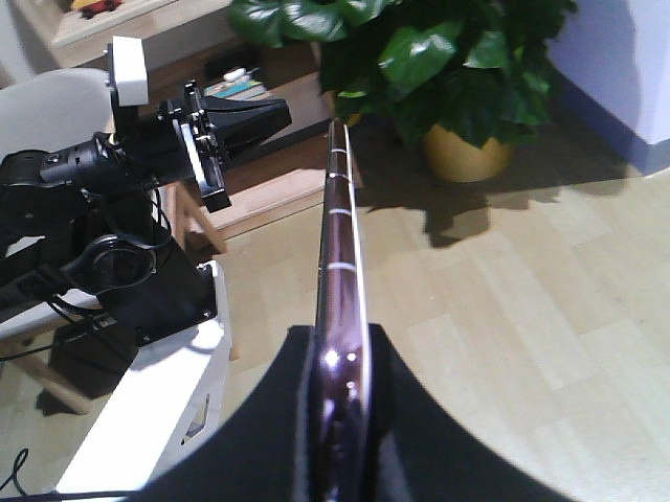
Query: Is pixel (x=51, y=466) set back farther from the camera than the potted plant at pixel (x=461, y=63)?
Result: Yes
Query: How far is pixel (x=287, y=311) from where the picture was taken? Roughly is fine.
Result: 5 ft
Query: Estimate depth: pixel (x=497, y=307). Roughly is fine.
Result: 4 ft
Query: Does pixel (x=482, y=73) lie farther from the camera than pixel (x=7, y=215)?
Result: Yes
